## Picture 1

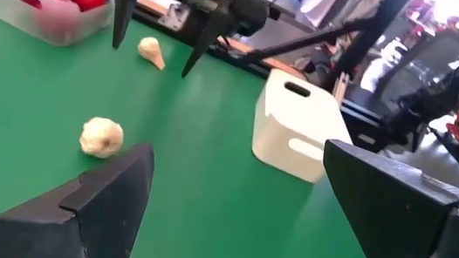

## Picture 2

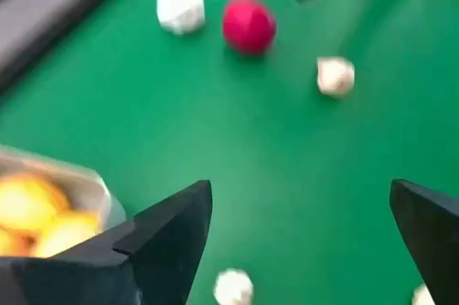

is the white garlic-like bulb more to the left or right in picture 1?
left
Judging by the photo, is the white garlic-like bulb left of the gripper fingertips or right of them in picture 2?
right
